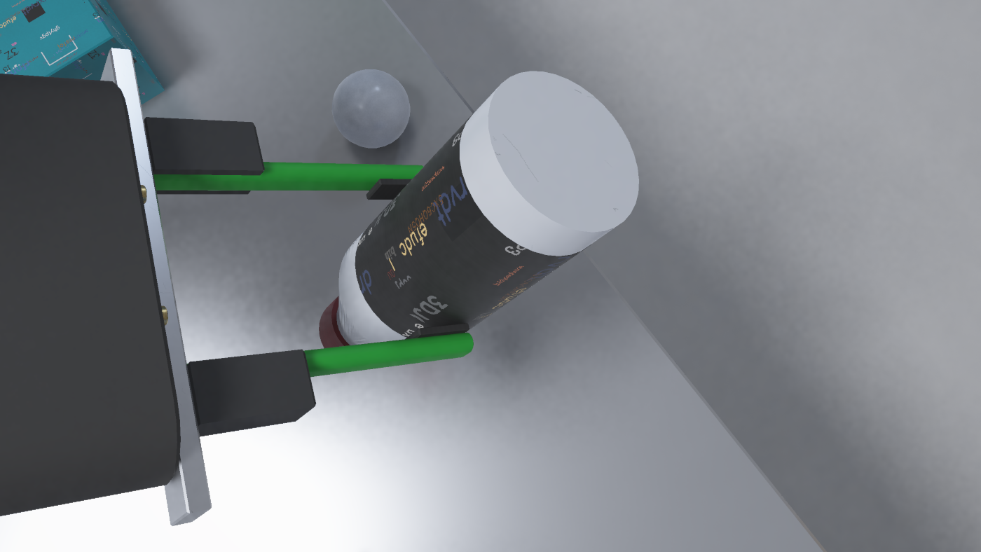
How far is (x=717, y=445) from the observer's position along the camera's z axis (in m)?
0.465

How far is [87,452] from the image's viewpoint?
19.4 centimetres

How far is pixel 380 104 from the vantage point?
46.0 cm

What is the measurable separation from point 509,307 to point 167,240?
0.196 meters

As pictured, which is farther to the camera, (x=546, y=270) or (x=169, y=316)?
(x=546, y=270)

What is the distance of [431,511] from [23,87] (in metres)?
0.309

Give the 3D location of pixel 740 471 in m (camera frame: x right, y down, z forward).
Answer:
(0.133, 0.104, 0.463)

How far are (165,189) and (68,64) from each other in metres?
0.236

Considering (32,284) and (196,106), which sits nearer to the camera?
(32,284)

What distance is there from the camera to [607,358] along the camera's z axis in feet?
1.557

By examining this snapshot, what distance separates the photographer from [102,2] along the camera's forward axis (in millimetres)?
490

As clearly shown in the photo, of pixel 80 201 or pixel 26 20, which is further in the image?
pixel 26 20

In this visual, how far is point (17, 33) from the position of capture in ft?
1.437

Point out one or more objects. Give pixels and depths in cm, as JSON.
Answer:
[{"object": "ball", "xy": [371, 108], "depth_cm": 45.9}]

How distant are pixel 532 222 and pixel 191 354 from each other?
1.034 feet

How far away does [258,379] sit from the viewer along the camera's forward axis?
9.03 inches

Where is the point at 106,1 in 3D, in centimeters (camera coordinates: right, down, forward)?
(-22.7, -16.2, 51.3)

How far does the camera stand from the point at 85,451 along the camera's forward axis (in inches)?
7.62
